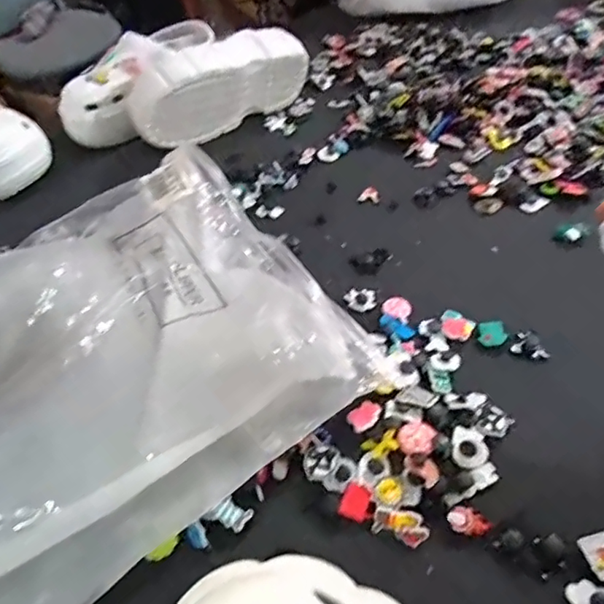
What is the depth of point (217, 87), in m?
0.661
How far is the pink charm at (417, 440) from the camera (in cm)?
38.6
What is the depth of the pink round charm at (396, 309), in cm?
47.3
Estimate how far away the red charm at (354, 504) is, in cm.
35.4
